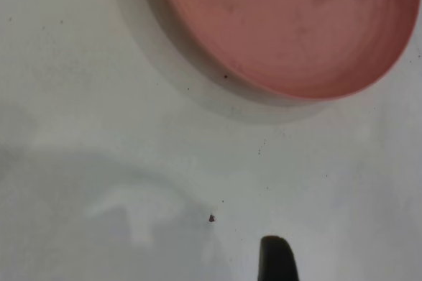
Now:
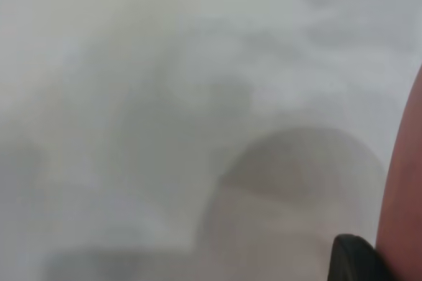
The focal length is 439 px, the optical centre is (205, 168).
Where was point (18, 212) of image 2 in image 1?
out of view
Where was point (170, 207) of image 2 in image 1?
[81, 94]
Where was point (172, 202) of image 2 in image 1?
[84, 88]
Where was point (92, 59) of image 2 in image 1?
out of view
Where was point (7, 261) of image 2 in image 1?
out of view
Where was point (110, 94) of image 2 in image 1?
out of view
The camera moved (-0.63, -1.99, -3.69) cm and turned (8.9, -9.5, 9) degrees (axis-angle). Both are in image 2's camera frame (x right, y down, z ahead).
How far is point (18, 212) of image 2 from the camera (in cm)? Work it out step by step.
Match in image 1: out of view, so can't triangulate
Depth by eye ≈ 27.2 cm
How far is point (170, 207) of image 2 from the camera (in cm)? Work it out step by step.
Match in image 1: (81, 94)
Lens distortion: small
Without the rotation = (81, 94) rotated by (-8.9, 9.5, -9) degrees = (153, 178)
Disparity in y = 178 - 207 = -29 px
Pixels from centre = 178 - 168 = 10 px
Depth = (focal length * move down - pixels from centre * move ahead) / disparity = (439 * (-1.99) - 10 * (-3.69)) / (-29) = (-873.61 - (-36.9)) / (-29) = -836.71 / (-29) = 28.9 cm
